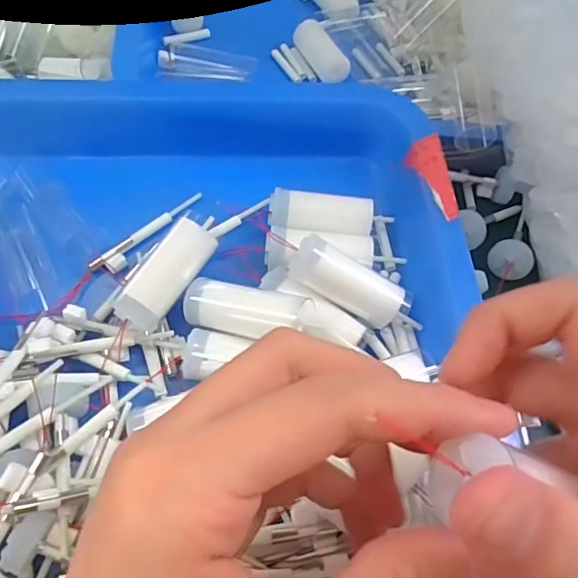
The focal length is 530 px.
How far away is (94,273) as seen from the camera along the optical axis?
23.8 centimetres

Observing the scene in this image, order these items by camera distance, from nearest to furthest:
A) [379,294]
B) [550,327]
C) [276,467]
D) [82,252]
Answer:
[276,467] → [550,327] → [379,294] → [82,252]

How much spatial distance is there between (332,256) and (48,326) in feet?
0.39

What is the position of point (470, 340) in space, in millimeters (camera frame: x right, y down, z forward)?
(46, 13, 132)

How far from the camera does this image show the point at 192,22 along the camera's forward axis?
0.33m

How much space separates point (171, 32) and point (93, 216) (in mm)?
152

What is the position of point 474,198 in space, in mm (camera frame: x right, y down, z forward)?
(108, -52, 306)

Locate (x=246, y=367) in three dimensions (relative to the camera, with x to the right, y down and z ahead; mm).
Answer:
(-11, 20, 132)

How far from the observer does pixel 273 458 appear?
10.2 centimetres

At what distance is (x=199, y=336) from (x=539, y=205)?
0.17 metres

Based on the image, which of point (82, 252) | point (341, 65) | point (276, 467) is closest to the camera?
point (276, 467)

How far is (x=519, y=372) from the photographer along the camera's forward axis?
140mm

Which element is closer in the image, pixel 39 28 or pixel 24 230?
pixel 24 230

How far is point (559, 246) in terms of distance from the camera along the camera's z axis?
0.25m

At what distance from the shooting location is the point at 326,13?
0.36m

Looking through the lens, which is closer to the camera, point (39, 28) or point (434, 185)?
point (434, 185)

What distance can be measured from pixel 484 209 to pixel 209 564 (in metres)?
0.26

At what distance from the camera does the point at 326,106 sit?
0.874 feet

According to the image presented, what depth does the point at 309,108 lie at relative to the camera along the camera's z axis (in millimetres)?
268

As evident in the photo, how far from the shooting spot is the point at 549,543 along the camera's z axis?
0.09 m

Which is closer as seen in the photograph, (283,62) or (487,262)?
(487,262)
